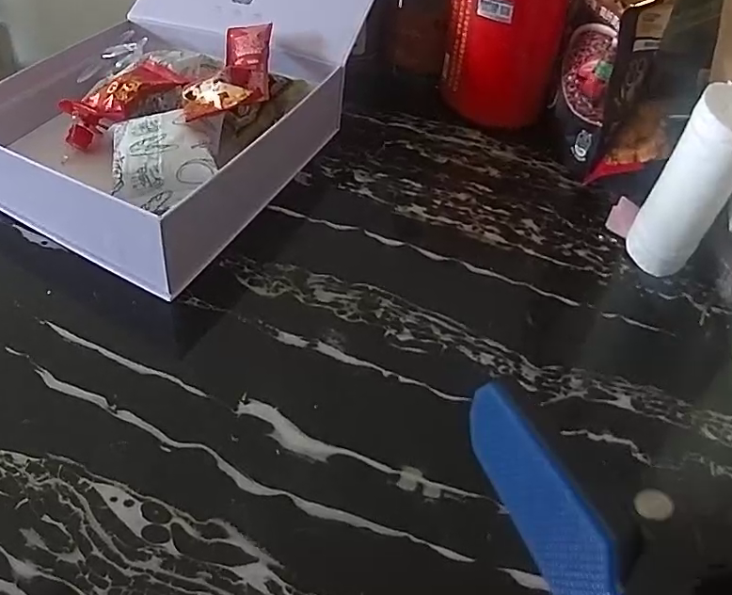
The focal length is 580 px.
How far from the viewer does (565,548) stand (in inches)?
3.23

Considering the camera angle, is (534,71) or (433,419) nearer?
(433,419)

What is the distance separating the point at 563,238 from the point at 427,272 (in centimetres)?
11.6

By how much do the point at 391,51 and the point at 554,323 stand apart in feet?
1.050

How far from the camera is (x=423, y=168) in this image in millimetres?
439

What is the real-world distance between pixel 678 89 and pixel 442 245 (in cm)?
29.8

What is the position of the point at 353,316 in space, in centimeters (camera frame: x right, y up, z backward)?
(-0.7, -1.1, -32.7)

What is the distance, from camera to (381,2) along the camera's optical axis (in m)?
0.498

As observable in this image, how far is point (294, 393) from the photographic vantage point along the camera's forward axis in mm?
287

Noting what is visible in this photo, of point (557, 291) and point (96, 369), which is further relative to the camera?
point (557, 291)

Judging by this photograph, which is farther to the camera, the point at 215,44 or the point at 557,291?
the point at 215,44

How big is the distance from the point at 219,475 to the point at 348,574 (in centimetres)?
7.4

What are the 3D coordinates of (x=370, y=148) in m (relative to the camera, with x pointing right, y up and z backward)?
(0.005, 0.117, -0.449)

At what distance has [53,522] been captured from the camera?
215 mm

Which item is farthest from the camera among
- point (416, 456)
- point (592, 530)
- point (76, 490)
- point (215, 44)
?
point (215, 44)

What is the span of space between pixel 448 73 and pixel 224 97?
224mm

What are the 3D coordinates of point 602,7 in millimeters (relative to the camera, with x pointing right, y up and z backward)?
(209, 224, -408)

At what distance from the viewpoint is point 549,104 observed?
0.490 m

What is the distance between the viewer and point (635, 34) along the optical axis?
384mm

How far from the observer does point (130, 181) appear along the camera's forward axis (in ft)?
1.068

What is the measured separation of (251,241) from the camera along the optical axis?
0.358 m

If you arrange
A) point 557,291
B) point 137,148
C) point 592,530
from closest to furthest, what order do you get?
point 592,530, point 137,148, point 557,291

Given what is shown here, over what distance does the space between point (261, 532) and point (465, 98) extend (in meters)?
0.391
